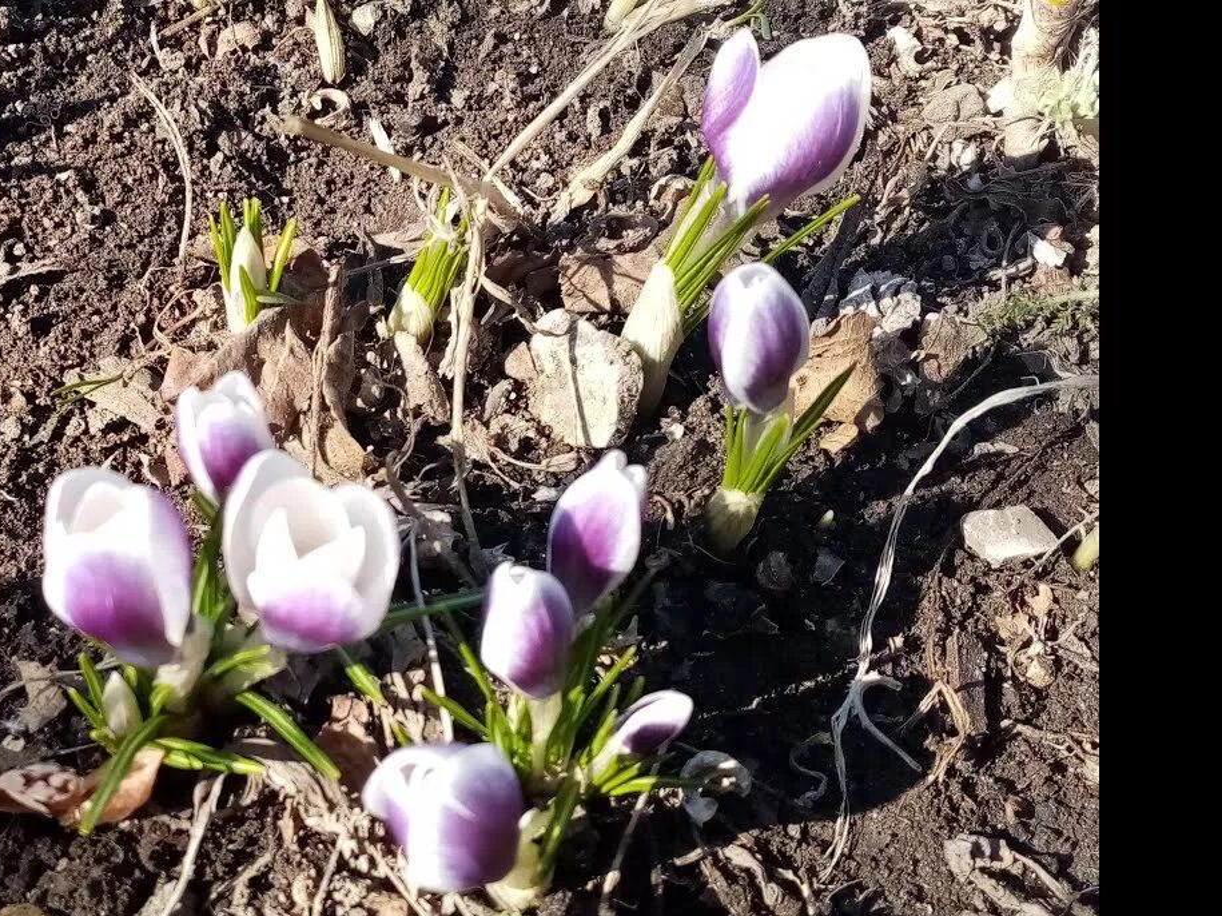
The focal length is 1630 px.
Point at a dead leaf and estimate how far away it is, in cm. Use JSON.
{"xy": [855, 390], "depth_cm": 37.2}
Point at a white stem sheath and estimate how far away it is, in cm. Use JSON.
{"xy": [655, 333], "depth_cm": 36.4}
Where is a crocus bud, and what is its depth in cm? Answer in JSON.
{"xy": [116, 565], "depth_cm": 26.6}
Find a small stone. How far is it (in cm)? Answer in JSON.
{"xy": [590, 382], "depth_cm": 36.9}
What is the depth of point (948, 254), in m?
0.413
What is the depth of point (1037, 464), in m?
0.373
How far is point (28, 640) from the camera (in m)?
0.334
